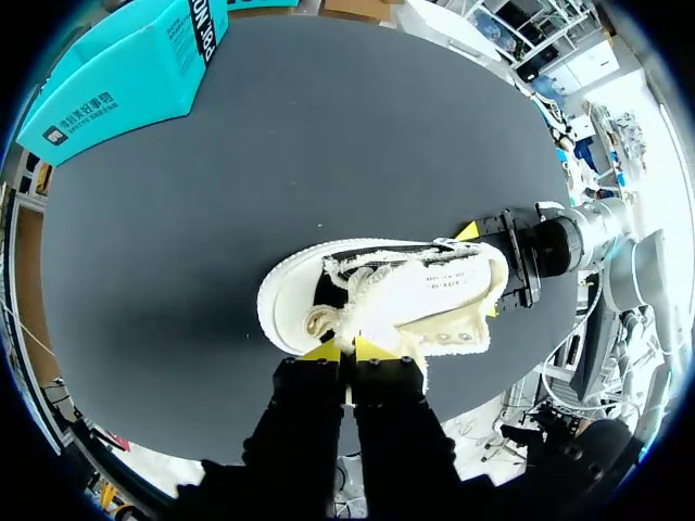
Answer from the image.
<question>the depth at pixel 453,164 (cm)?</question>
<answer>27.3 cm.</answer>
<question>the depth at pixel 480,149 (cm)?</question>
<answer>29.3 cm.</answer>
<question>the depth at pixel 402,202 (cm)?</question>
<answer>24.6 cm.</answer>
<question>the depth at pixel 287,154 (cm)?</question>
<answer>21.8 cm.</answer>
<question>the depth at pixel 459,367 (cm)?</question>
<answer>25.5 cm.</answer>
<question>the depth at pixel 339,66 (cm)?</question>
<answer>24.2 cm.</answer>
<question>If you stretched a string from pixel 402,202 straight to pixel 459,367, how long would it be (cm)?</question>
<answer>22.7 cm.</answer>
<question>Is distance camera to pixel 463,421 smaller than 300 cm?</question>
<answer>Yes.</answer>
